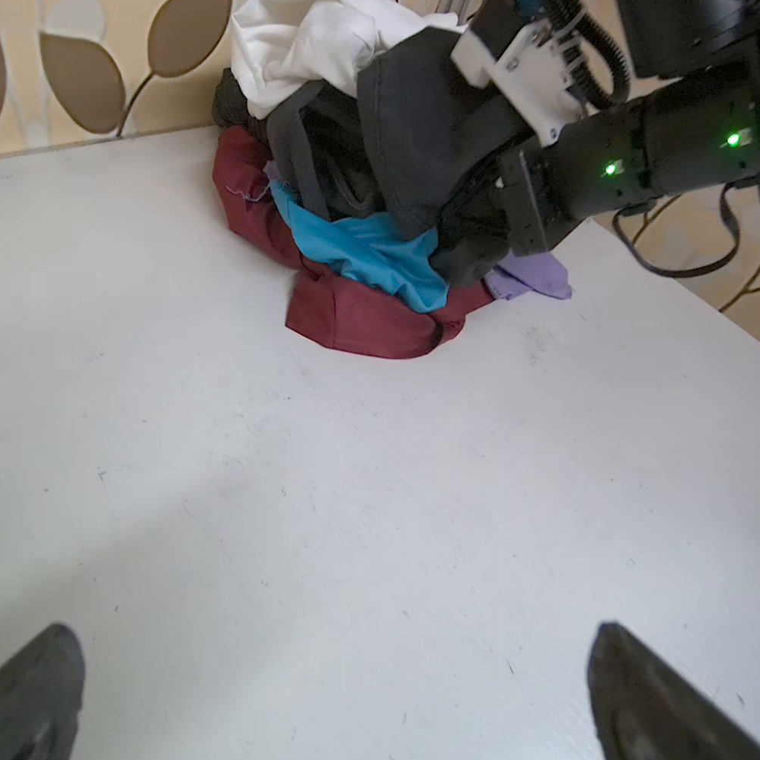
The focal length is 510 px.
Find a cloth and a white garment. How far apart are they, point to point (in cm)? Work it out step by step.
Cloth: pixel (362, 247), depth ≈ 42.1 cm
White garment: pixel (311, 28), depth ≈ 38.8 cm
Difference in the image plane ≈ 15.4 cm
Depth difference = 42.1 - 38.8 = 3.3 cm
Total distance = sqrt(difference in the image plane^2 + depth difference^2) = sqrt(15.4^2 + 3.3^2) = 15.7 cm
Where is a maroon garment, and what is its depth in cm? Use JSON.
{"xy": [342, 314], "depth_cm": 40.8}
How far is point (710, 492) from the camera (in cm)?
42.0
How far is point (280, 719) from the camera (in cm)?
24.7
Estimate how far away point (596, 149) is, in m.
0.306
